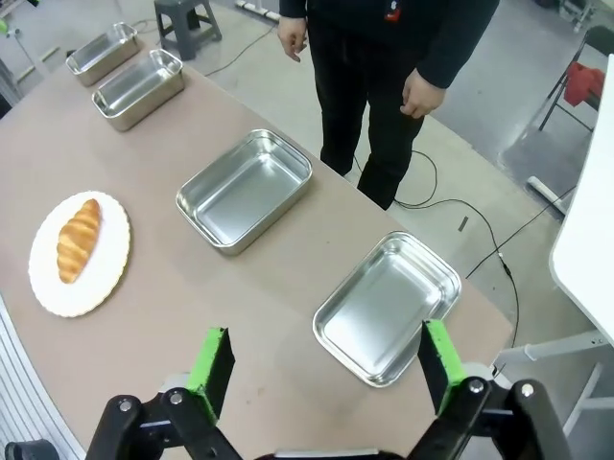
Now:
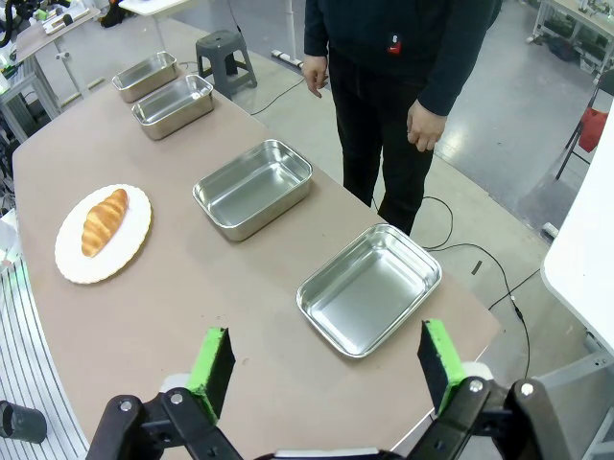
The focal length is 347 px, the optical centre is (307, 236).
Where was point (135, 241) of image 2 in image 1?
[117, 263]
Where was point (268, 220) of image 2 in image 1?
[265, 227]
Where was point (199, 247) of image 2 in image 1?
[190, 264]
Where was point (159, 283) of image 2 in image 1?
[152, 309]
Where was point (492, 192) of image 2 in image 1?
[475, 144]
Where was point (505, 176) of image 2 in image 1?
[487, 127]
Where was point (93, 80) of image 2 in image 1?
[47, 51]
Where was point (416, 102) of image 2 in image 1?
[415, 72]
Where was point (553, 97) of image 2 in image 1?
[532, 44]
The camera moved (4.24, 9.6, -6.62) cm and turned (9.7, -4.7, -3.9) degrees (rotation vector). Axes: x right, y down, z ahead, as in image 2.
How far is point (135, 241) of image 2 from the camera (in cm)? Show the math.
In image 1: (117, 263)
Lens distortion: too large to triangulate
Depth by eye ≈ 55.8 cm
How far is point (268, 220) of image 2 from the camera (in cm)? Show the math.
In image 1: (265, 227)
Lens distortion: small
Without the rotation = (265, 227) rotated by (-9.7, 4.7, 3.9) degrees = (292, 284)
Parallax in y = 284 − 220 = 64 px
Pixels from centre = 284 − 236 = 48 px
Depth = (focal length × move down − pixels from centre × move ahead) / parallax = (347 × 9.6 − 48 × (-6.62)) / 64 = (3331.2 − (-317.76)) / 64 = 3648.96 / 64 = 57.0 cm
